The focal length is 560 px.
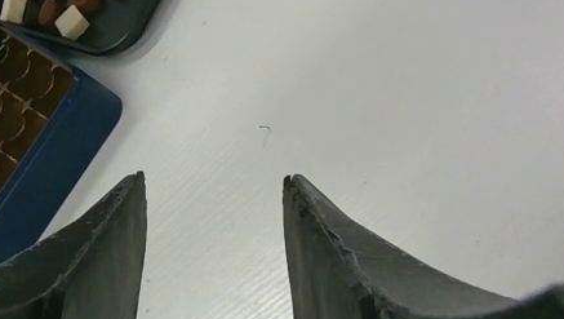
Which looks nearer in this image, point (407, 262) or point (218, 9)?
point (407, 262)

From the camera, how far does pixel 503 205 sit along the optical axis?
1.065ft

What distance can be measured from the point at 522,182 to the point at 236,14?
25.0cm

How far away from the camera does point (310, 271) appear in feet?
0.325

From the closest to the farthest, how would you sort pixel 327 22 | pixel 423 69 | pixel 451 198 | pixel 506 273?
pixel 506 273, pixel 451 198, pixel 423 69, pixel 327 22

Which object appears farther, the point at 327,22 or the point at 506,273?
the point at 327,22

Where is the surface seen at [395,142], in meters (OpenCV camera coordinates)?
(0.070, -0.011, 0.361)

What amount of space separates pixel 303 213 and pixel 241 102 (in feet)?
1.013

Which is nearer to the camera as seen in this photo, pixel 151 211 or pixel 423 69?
pixel 423 69

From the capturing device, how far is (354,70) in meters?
0.392

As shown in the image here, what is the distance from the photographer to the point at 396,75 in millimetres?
378

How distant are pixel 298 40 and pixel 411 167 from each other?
0.435 feet

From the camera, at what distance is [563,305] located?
0.117ft

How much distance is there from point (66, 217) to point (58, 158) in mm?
52

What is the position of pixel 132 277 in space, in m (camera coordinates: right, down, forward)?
(-0.031, 0.024, 0.115)

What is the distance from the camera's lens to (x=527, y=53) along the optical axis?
34.9 cm

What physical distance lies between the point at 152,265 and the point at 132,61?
0.616 ft

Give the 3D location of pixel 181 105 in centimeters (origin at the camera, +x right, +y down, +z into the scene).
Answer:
(-8.2, -4.4, 44.2)

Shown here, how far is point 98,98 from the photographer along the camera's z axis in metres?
0.439

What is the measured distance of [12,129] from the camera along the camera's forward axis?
0.457m

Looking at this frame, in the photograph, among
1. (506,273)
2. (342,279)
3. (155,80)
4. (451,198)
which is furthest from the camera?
(155,80)

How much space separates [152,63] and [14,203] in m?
0.161

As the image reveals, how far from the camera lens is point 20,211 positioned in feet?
1.383
